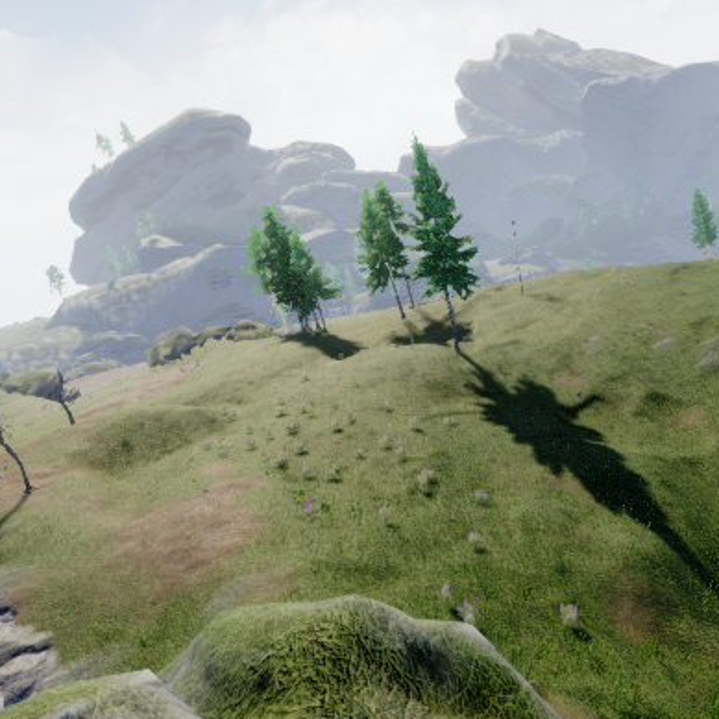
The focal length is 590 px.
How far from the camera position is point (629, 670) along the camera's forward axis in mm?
17633

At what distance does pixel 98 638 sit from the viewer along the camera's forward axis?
21.1 m

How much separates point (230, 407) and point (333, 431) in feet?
38.2

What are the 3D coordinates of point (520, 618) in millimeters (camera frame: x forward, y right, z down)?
(19346, 5203, 8104)

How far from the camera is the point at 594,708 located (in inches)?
627

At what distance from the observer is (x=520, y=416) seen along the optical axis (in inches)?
1306

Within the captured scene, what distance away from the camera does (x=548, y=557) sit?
22099mm

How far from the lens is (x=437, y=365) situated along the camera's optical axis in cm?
4058

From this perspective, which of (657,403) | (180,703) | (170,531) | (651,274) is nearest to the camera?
(180,703)

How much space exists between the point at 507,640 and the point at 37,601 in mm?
16266

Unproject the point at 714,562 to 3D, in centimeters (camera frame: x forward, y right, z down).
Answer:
(2203, 1353, 768)

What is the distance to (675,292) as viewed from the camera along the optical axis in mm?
42413

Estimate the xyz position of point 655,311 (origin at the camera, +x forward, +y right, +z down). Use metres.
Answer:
(40.56, 21.53, -3.48)

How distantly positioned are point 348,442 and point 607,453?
1313 centimetres

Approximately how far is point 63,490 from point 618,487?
2601 centimetres

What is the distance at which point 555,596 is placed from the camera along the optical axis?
2042 centimetres

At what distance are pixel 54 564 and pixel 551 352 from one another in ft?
97.0

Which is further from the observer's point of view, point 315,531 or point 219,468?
point 219,468

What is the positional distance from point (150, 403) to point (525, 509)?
3168 cm

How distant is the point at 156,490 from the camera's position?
101 feet

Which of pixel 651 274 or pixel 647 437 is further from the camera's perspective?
pixel 651 274

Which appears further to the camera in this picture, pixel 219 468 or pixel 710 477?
pixel 219 468

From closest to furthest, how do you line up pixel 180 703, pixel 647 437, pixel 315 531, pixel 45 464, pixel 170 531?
pixel 180 703, pixel 315 531, pixel 170 531, pixel 647 437, pixel 45 464
